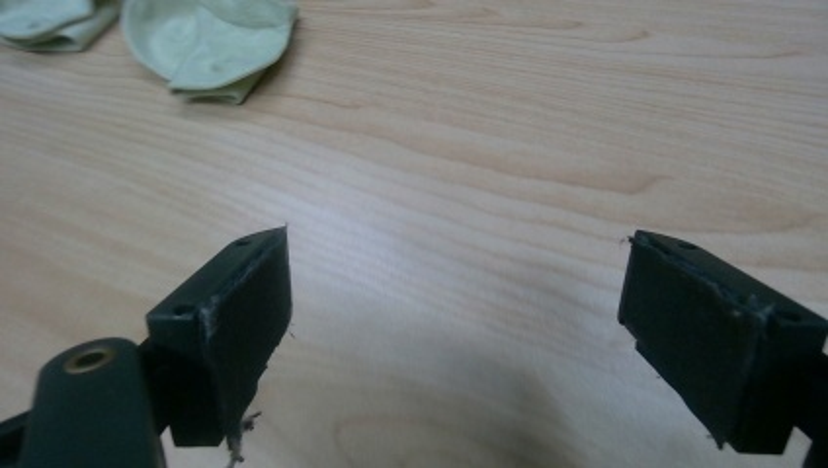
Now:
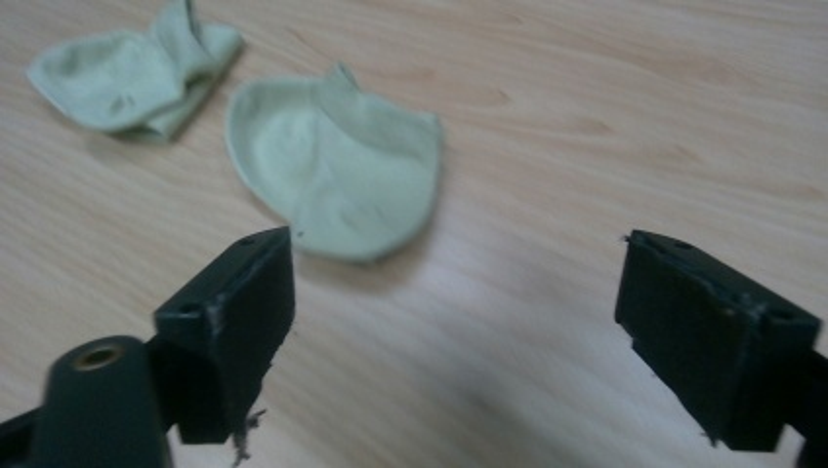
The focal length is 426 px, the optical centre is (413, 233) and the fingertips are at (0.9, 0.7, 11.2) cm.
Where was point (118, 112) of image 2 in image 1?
[34, 26]
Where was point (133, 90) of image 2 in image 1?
[49, 14]
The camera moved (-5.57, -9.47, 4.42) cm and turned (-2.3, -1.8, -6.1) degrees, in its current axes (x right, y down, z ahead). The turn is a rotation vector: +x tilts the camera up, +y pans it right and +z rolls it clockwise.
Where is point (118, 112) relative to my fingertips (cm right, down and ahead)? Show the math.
Same point in image 1: (34, 26)
Lens distortion: small
Without the rotation = (34, 26) rotated by (2.3, 1.8, 6.1) degrees = (74, -28)
Disparity in y = -28 - 112 = -140 px
Pixels from centre = -28 - 233 = -261 px
Depth = (focal length · move down - pixels from centre · move ahead) / disparity = (426 · (-9.47) - (-261) · 4.42) / (-140) = (-4034.22 - (-1153.62)) / (-140) = -2880.6 / (-140) = 20.6 cm
Right of the camera ≈ -14.4 cm
Down from the camera ≈ -6.0 cm
From the fingertips = (right, down, depth) - fingertips = (-14.4, -6.0, 20.6) - (0.9, 0.7, 11.2) = (-15.3, -6.7, 9.4) cm
Is that point where the fingertips would close? no
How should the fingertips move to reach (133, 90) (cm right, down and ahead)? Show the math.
Same point in image 1: (49, 14)
Lens distortion: small
Without the rotation = (49, 14) rotated by (2.3, 1.8, 6.1) degrees = (89, -39)
Disparity in y = -39 - 90 = -129 px
Pixels from centre = -39 - 233 = -272 px
Depth = (focal length · move down - pixels from centre · move ahead) / disparity = (426 · (-9.47) - (-272) · 4.42) / (-129) = (-4034.22 - (-1202.24)) / (-129) = -2831.98 / (-129) = 22.0 cm
Right of the camera = (x - centre x) · depth / focal length = (133 - 413) · 22.0 / 426 = -14.5 cm
Down from the camera = (y - centre y) · depth / focal length = (90 - 233) · 22.0 / 426 = -7.4 cm
From the fingertips = (right, down, depth) - fingertips = (-14.5, -7.4, 22.0) - (0.9, 0.7, 11.2) = (-15.4, -8.1, 10.8) cm
Is that point where the fingertips would close? no
